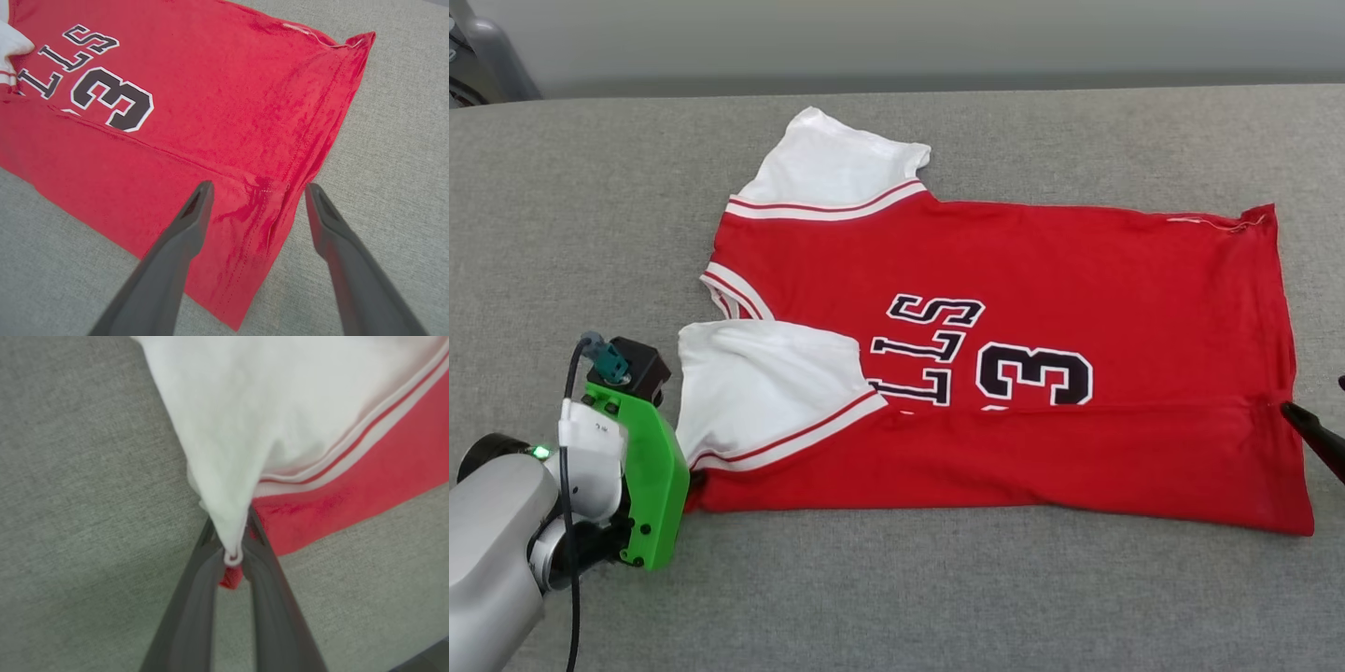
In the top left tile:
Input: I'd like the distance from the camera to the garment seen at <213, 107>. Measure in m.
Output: Roughly 0.198 metres
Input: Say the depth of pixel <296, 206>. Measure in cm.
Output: Roughly 16.4 centimetres
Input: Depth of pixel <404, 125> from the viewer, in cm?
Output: Roughly 17.2 centimetres
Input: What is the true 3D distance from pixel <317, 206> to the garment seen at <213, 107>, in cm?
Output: Roughly 13.8 centimetres
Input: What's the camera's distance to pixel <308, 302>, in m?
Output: Roughly 0.147 metres
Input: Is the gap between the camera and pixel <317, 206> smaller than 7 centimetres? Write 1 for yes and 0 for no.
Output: 0
